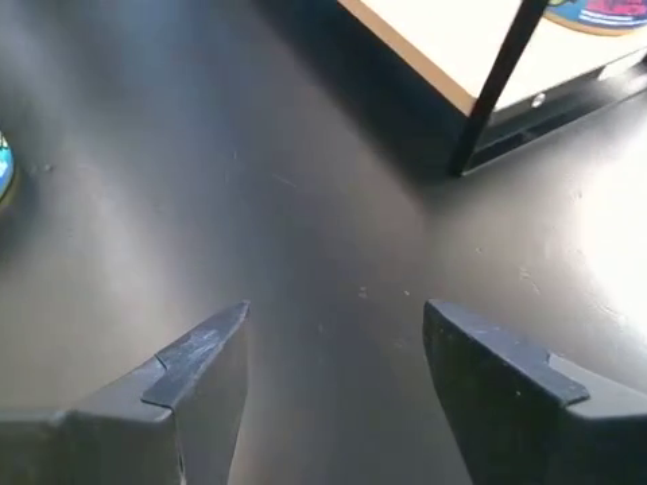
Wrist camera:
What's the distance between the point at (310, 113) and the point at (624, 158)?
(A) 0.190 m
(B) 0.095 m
(A)
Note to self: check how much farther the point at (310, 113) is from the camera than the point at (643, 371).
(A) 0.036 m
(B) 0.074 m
(B)
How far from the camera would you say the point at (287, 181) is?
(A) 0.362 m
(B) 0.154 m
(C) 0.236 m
(C)
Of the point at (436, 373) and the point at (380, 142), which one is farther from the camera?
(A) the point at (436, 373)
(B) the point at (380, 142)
(B)
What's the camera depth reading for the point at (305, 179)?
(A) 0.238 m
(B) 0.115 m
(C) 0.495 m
(A)
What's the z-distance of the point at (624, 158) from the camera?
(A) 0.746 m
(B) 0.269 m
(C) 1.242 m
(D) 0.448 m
(B)
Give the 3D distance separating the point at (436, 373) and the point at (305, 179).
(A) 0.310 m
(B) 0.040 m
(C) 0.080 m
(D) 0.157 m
(D)
